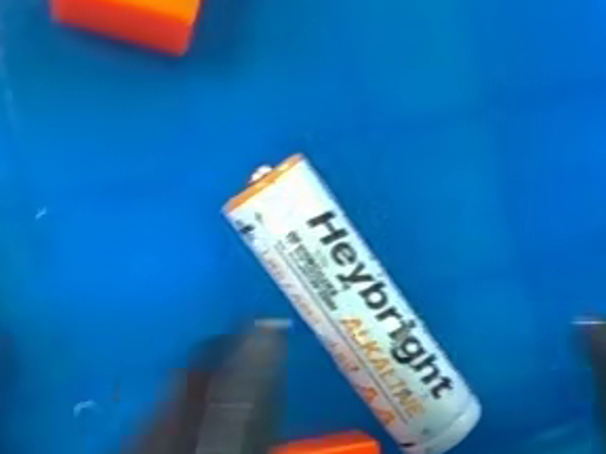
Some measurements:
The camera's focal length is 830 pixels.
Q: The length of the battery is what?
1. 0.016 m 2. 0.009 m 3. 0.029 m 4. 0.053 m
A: 4
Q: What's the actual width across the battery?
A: 0.014 m
